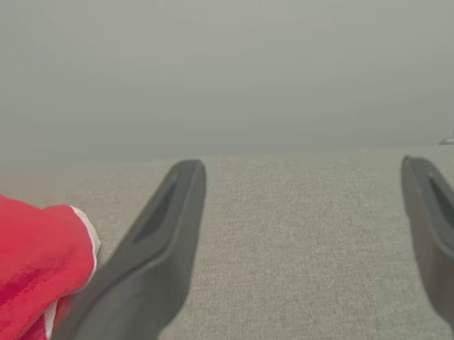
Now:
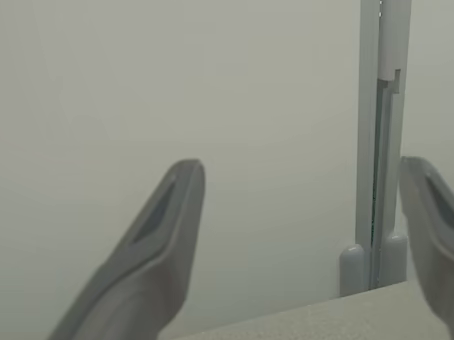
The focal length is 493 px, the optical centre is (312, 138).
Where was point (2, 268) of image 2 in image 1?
[161, 107]
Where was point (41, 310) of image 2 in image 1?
[186, 147]
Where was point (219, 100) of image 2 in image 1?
out of view
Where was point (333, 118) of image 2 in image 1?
[444, 11]
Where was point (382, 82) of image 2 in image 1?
out of view
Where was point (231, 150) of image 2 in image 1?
[348, 31]
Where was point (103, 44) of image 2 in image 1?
out of view
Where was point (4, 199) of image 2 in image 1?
[167, 50]
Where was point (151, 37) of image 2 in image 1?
out of view
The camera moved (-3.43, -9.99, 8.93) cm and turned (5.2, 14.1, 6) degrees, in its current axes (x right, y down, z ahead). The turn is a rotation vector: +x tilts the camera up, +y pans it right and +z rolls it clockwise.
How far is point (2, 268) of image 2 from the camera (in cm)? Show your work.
Same point in image 1: (161, 107)
Lens distortion: too large to triangulate
Depth by eye ≈ 55.7 cm
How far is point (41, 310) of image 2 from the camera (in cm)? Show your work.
Same point in image 1: (186, 147)
Lens distortion: too large to triangulate
Depth by eye ≈ 58.8 cm
